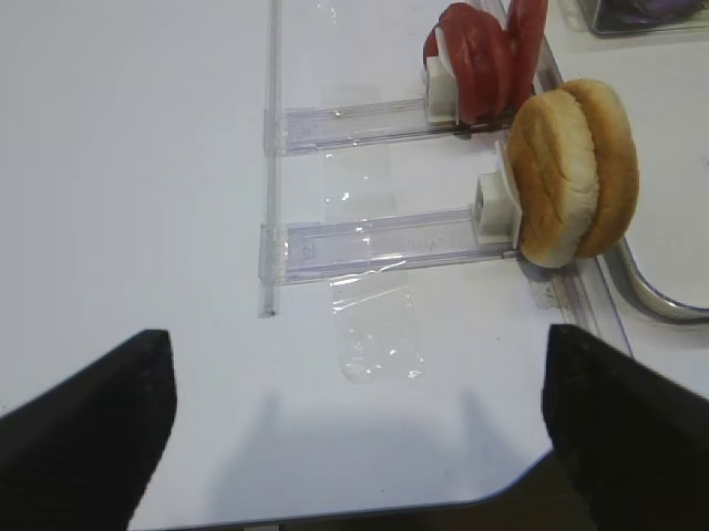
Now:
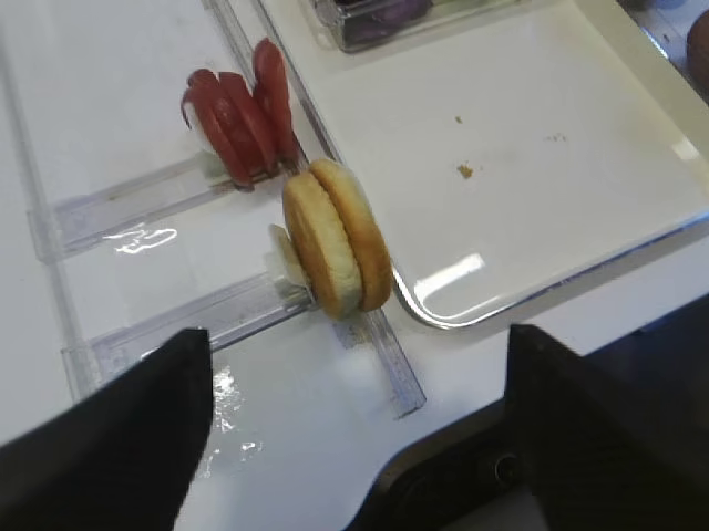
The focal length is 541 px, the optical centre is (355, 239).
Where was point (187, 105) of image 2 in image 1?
[438, 30]
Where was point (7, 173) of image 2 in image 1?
[255, 81]
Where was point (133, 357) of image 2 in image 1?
[320, 253]
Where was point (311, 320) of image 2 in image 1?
[505, 270]
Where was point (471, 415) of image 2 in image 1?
hidden
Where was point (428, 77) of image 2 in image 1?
[686, 71]
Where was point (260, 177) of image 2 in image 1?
[481, 126]
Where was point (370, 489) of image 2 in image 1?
[539, 456]
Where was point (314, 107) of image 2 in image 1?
[551, 77]
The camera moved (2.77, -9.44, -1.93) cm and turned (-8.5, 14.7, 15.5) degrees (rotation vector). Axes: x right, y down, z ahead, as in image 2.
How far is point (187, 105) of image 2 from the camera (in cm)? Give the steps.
In image 1: (438, 30)
Lens distortion: small
Corrected for the turn = (438, 30) rotated by (8.5, -14.7, -15.5) degrees = (225, -67)
Parallax in y = -67 - 105 = -172 px
Pixels from centre = -67 - 239 = -306 px
Depth = (focal length × move down - pixels from centre × move ahead) / parallax = (541 × (-9.44) - (-306) × (-1.93)) / (-172) = (-5107.04 - 590.58) / (-172) = -5697.62 / (-172) = 33.1 cm
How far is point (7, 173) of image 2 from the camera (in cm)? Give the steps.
In image 1: (255, 81)
Lens distortion: small
Corrected for the turn = (255, 81) rotated by (8.5, -14.7, -15.5) degrees = (33, 28)
Parallax in y = 28 - 173 = -145 px
Pixels from centre = 28 - 239 = -211 px
Depth = (focal length × move down - pixels from centre × move ahead) / parallax = (541 × (-9.44) - (-211) × (-1.93)) / (-145) = (-5107.04 - 407.23) / (-145) = -5514.27 / (-145) = 38.0 cm
